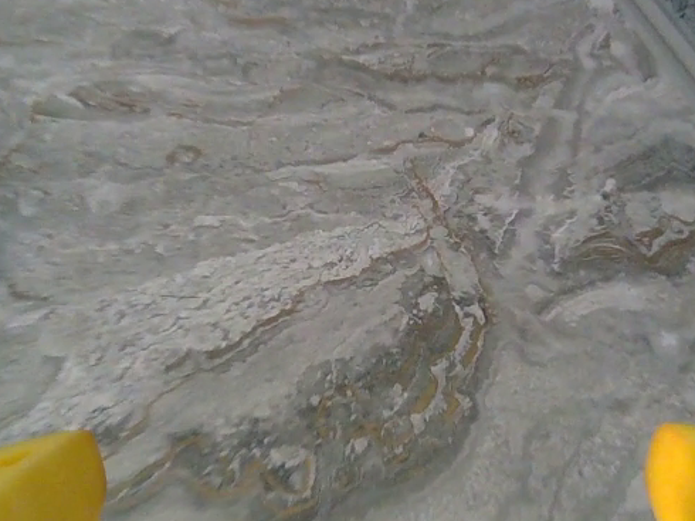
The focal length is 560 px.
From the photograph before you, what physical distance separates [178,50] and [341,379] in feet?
0.60

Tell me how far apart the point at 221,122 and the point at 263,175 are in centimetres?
3.6

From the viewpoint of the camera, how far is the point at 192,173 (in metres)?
0.23

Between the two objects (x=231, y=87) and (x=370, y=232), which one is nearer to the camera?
(x=370, y=232)

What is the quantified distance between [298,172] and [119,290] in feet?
0.27

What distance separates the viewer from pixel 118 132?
0.803 feet

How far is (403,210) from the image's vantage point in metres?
0.22

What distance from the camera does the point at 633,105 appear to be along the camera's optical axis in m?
0.25

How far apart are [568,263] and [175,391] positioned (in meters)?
0.15

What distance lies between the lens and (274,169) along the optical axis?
23.4 cm

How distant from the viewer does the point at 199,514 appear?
6.67 inches

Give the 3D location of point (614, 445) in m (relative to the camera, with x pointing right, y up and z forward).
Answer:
(0.087, -0.060, 0.177)

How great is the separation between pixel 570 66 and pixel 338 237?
150 millimetres

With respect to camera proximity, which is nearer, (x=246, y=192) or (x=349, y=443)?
(x=349, y=443)

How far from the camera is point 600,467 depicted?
174mm

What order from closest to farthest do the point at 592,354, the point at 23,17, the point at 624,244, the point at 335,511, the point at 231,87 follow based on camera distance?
the point at 335,511, the point at 592,354, the point at 624,244, the point at 231,87, the point at 23,17

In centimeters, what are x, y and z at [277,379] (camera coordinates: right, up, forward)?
(-2.4, -4.0, 18.9)

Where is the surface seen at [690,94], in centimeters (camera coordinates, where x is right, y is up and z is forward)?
(16.5, 8.0, 25.6)

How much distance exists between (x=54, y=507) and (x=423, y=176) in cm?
18.0

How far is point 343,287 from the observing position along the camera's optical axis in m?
0.21

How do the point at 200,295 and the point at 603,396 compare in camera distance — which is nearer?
the point at 603,396

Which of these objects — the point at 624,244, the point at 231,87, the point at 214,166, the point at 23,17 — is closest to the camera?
the point at 624,244

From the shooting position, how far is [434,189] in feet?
0.75
